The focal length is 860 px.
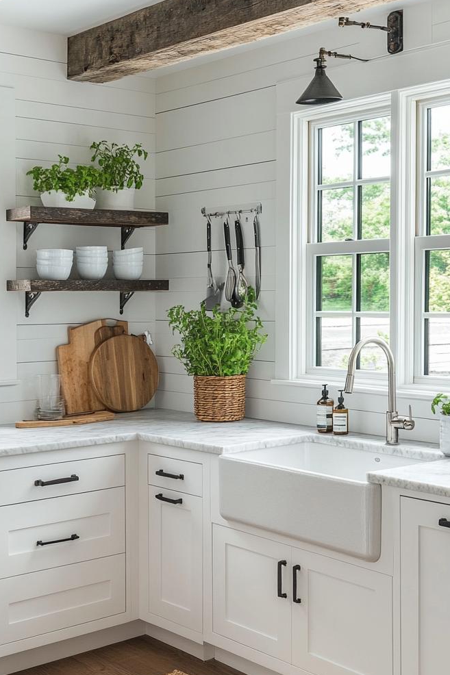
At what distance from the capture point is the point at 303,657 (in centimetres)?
298

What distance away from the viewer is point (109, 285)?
4110 mm

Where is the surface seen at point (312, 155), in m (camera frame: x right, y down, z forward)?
(0.39, -0.81, 3.90)

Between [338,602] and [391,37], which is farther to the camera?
[391,37]

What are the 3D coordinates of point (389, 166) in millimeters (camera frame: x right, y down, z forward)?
(679, -709, 3610)

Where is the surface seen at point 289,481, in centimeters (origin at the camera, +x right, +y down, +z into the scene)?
(22, 50, 295)

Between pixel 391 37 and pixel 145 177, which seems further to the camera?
pixel 145 177

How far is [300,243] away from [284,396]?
2.29ft

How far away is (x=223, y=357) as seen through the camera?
388 centimetres

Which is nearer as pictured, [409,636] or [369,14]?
[409,636]

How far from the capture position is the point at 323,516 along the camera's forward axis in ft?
9.29

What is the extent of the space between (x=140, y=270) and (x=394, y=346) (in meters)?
1.41

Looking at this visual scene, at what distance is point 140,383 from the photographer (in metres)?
4.37

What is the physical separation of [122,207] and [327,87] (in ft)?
4.55

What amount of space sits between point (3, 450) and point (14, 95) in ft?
5.60

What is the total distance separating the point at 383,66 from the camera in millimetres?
3495

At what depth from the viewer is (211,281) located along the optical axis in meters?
4.23

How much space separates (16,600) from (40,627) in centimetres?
17

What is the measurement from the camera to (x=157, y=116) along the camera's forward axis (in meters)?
4.56

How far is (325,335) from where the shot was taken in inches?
154

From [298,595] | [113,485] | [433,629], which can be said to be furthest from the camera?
[113,485]

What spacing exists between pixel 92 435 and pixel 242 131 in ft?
5.29

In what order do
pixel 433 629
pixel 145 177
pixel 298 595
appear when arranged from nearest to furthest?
1. pixel 433 629
2. pixel 298 595
3. pixel 145 177
